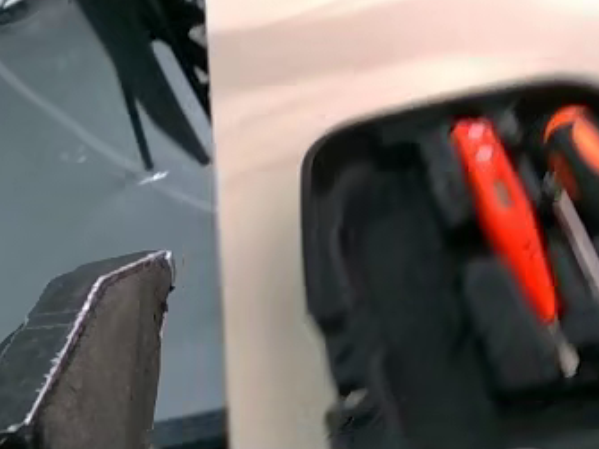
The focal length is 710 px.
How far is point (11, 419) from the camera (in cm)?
5.9
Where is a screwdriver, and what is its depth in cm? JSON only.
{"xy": [506, 213], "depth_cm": 26.4}
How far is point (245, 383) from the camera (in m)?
0.261
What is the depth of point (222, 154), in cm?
35.8
